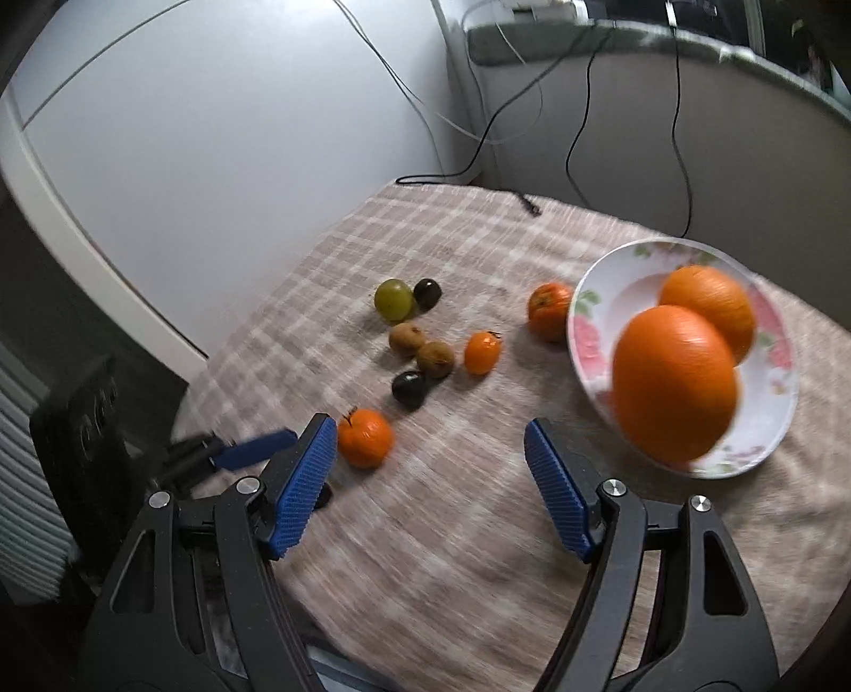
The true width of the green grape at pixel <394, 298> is 3 cm.
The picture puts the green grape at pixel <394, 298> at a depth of 27 cm.
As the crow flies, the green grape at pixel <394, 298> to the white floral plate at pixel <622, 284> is 18 cm.
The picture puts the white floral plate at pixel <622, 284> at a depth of 21 cm.
